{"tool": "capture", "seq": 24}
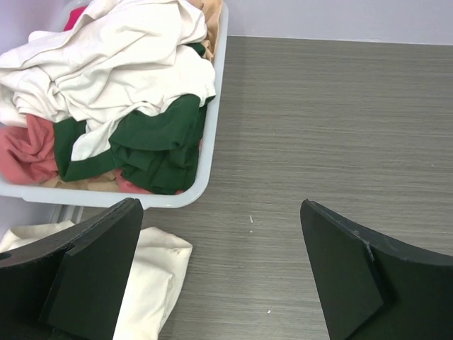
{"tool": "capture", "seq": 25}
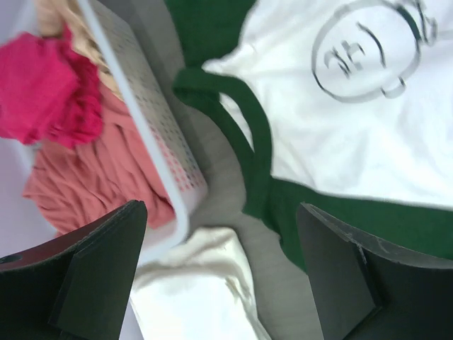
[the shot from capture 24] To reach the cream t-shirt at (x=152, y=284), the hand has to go left.
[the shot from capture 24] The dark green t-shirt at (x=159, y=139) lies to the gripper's left.
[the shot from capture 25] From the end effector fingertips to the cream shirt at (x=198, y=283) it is 25.6 cm.
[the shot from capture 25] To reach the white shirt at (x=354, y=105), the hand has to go right.
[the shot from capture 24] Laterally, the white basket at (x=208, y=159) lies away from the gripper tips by 1.8 cm to the left.
